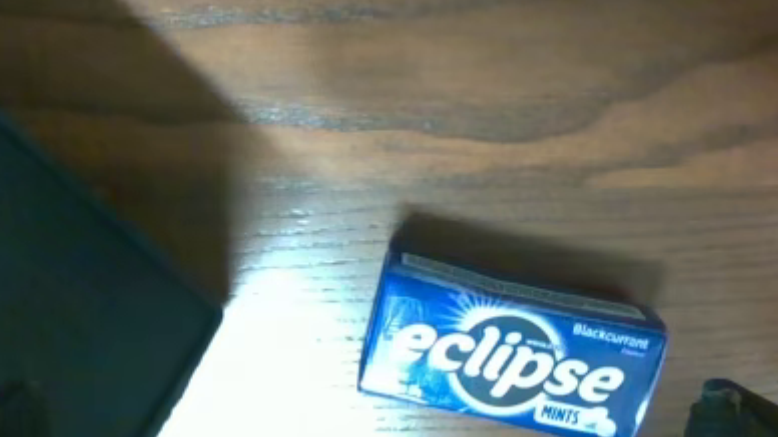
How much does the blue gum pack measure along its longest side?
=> 7.7 cm
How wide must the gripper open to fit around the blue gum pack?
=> 3.7 cm
